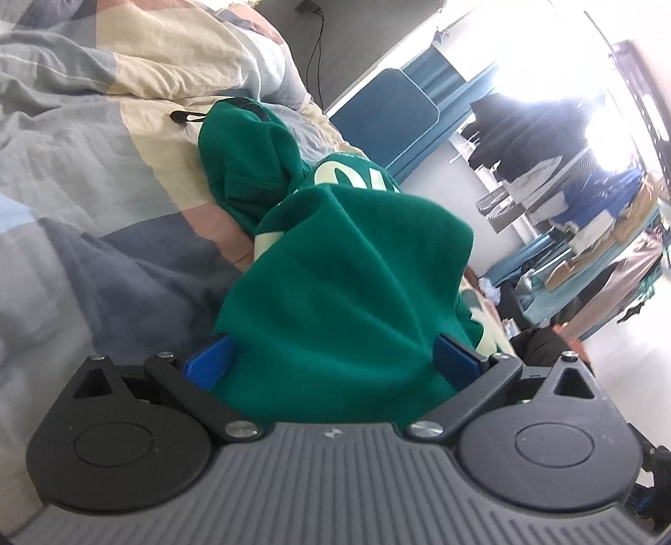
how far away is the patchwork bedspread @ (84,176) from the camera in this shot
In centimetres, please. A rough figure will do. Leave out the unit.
20
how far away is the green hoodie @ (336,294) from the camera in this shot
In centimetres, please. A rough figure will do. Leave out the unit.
15
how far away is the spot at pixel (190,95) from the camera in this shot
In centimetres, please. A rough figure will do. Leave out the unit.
41
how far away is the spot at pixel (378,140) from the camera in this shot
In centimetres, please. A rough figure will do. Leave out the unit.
144
